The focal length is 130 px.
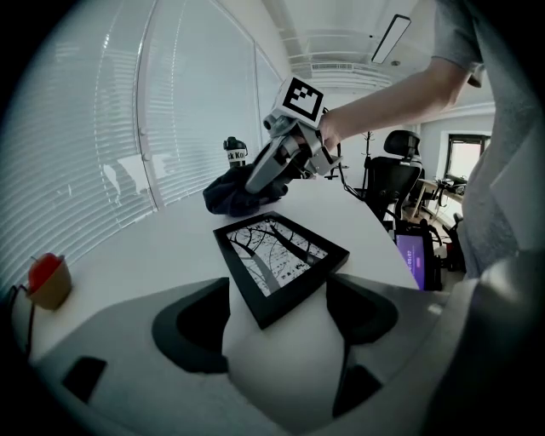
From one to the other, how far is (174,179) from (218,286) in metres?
0.583

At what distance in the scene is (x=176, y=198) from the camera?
47.9 centimetres

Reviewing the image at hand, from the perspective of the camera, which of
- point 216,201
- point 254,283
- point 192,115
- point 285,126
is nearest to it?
point 254,283

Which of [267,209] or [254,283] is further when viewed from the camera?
[267,209]

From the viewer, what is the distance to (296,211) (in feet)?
0.940

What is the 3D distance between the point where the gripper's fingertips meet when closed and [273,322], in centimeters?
4.3

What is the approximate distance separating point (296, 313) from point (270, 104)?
76.98 inches

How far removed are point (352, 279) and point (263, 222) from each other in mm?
169

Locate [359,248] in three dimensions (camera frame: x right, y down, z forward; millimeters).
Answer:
(123, 46, 162)

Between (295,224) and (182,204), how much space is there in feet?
1.389

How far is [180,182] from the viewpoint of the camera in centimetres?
48.8

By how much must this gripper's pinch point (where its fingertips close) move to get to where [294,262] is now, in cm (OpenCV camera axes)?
(1.5, 0.0, 3.2)

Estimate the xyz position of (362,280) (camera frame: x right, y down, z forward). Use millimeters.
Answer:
(65, 48, 79)

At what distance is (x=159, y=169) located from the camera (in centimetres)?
39.0

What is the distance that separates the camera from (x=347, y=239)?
0.182m

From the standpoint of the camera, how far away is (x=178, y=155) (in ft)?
1.509

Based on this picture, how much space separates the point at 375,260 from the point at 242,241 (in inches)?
7.35

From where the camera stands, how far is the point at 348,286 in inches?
2.95

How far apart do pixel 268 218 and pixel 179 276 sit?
0.170 m

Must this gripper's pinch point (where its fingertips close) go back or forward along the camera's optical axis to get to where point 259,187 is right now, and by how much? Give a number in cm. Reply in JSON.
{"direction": "forward", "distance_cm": 9.1}

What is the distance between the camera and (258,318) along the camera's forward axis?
86 millimetres

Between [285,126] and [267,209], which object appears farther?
[267,209]

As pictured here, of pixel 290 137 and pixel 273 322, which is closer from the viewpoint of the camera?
pixel 273 322

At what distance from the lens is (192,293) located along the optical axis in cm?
6.7

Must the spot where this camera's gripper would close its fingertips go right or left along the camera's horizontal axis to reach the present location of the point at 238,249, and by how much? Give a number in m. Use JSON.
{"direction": "left", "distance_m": 0.057}

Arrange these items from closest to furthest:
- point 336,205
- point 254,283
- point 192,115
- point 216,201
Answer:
point 254,283 → point 216,201 → point 336,205 → point 192,115

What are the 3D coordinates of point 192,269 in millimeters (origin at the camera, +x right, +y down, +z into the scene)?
(-108, 70, 145)
